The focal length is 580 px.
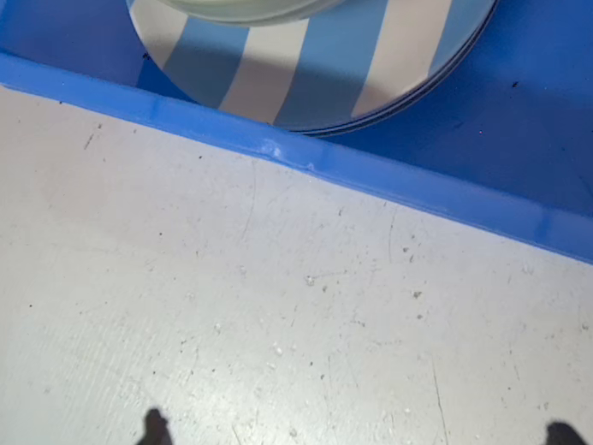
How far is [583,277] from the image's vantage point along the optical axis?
9.86 inches

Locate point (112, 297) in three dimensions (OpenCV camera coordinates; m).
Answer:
(-0.101, 0.036, 0.346)

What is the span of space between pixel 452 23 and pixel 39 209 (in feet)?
0.884

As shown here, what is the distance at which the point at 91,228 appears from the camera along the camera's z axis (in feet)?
1.164

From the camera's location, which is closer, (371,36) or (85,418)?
(371,36)

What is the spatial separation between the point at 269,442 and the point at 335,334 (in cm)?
5.9

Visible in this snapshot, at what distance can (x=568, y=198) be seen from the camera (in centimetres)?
24.9

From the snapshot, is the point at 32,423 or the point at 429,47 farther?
the point at 32,423

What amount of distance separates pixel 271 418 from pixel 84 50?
0.657 ft

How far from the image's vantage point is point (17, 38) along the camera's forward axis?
0.273m

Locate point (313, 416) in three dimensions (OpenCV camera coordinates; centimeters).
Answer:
(1.0, 8.5, 29.6)

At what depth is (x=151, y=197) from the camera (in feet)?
1.118

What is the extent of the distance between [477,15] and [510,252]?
0.104m

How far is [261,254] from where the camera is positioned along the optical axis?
31.2 cm

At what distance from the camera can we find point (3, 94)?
0.391 meters

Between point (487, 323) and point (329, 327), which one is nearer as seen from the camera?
point (487, 323)

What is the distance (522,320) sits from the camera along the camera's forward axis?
26.0 centimetres
